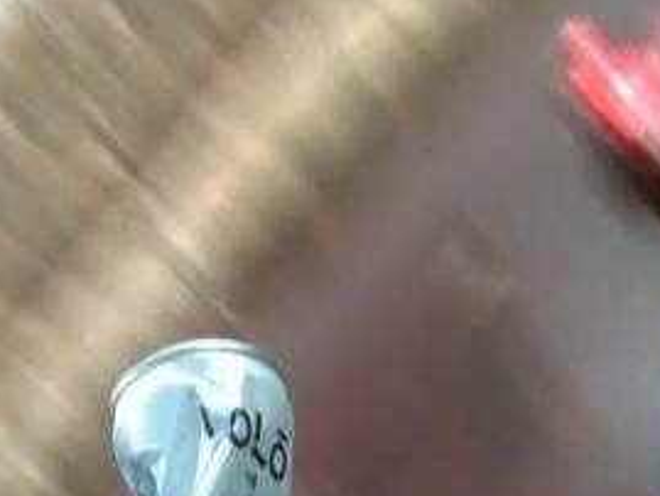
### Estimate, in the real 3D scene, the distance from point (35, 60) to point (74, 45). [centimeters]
approx. 8.4 centimeters

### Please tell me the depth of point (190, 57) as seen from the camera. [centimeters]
approx. 163.1 centimeters

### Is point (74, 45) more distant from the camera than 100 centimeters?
yes

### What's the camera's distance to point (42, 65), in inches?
approx. 62.5 inches

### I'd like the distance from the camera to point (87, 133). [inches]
approx. 63.3 inches

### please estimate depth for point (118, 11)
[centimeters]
approx. 159.6 centimeters

